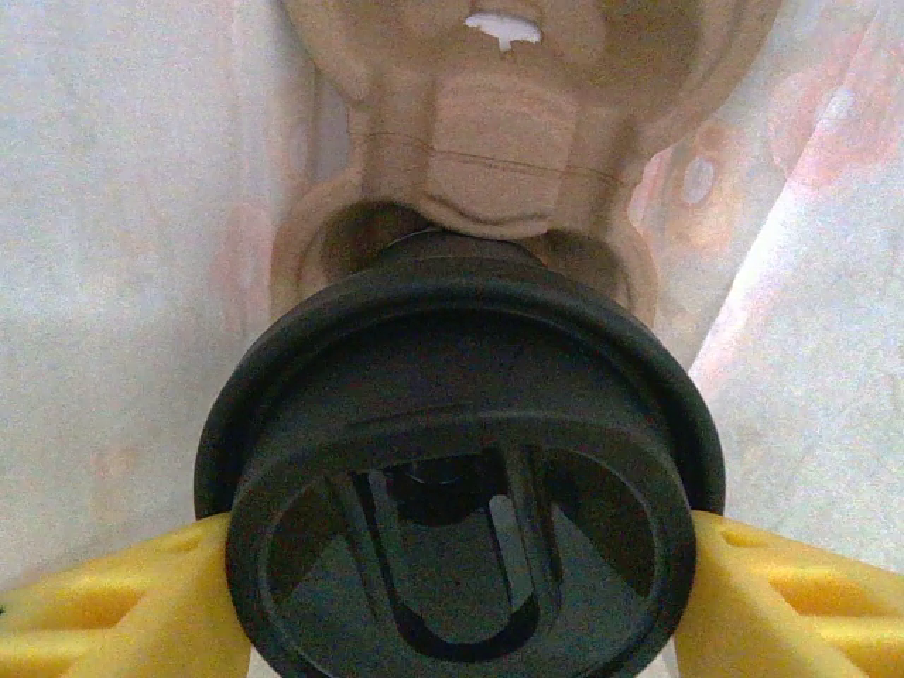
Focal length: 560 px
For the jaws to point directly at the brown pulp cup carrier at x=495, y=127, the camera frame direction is up.
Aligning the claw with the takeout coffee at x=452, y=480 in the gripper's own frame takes 0.2cm left and 1.8cm up.
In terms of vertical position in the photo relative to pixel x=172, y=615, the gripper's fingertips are further up.
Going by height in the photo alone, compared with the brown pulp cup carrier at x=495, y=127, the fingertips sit lower.
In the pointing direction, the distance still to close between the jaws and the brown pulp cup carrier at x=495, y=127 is 7.0cm.
